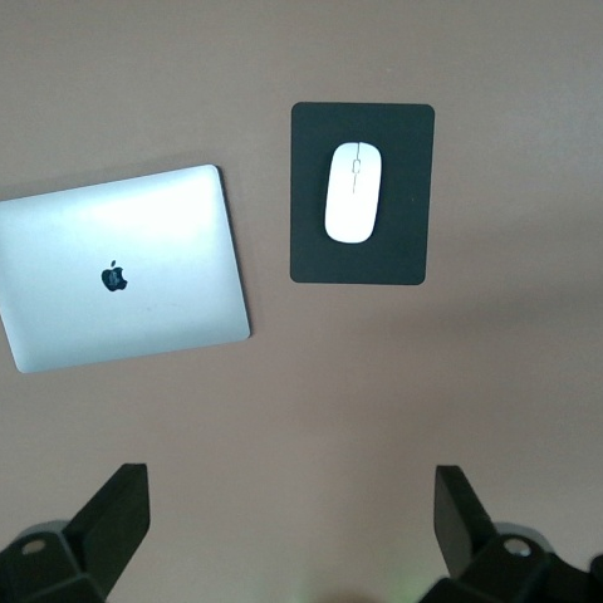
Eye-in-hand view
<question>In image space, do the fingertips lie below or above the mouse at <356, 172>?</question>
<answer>The fingertips appear below the mouse at <356, 172> in the photo.</answer>
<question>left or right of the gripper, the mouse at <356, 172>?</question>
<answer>I'm going with right.</answer>
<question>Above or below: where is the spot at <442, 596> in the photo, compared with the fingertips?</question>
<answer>The spot at <442, 596> appears below the fingertips in the photo.</answer>
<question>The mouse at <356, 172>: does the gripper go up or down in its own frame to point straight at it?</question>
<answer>Move the gripper up.</answer>
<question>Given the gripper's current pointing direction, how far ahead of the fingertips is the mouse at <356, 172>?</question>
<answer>The mouse at <356, 172> is 40.0 centimetres ahead.</answer>
